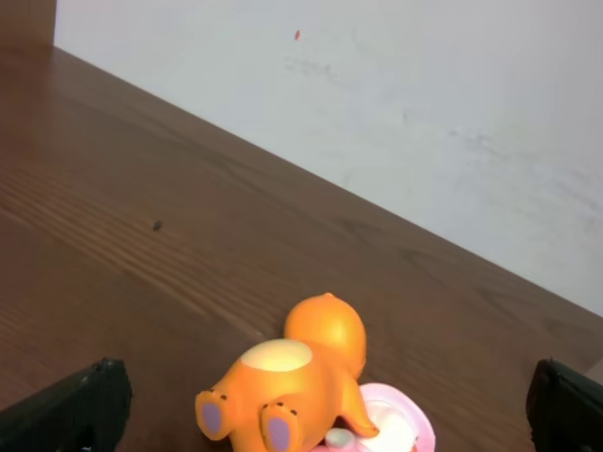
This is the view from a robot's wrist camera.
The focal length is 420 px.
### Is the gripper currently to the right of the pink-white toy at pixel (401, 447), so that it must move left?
no

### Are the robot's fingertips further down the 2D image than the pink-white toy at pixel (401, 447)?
no

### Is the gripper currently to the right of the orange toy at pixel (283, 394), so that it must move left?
yes

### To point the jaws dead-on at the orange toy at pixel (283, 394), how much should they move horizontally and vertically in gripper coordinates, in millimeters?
left by 19 mm, then down by 94 mm

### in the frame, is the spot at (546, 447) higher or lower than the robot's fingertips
lower

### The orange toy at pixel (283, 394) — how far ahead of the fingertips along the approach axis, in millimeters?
about 84 mm

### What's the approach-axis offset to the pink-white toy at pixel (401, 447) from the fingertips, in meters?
about 0.089 m

